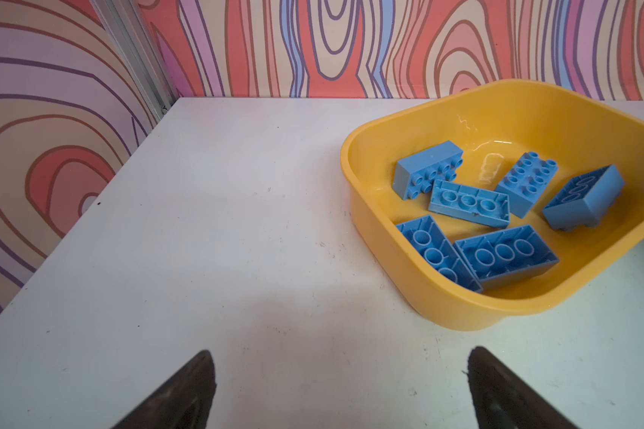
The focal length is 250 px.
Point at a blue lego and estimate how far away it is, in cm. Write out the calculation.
Position in the image: (581, 204)
Endpoints: (558, 229), (616, 168)
Size in pixels = √((616 − 558)² + (229 − 168)²) = 84 px
Physical size ≈ 6.9 cm
Distance from the camera = focal length × physical size / size in pixels = 250 × 6.9 / 84 = 20.5 cm
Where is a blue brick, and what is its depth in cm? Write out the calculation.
Position in the image: (432, 164)
Endpoints: (392, 185), (461, 157)
Size in pixels = √((461 − 392)² + (185 − 157)²) = 74 px
Physical size ≈ 6.8 cm
Distance from the camera = focal length × physical size / size in pixels = 250 × 6.8 / 74 = 23.0 cm
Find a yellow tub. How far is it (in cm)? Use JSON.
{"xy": [505, 118], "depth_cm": 27.7}
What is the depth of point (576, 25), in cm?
34.0
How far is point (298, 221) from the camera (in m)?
0.23
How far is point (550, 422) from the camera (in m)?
0.06
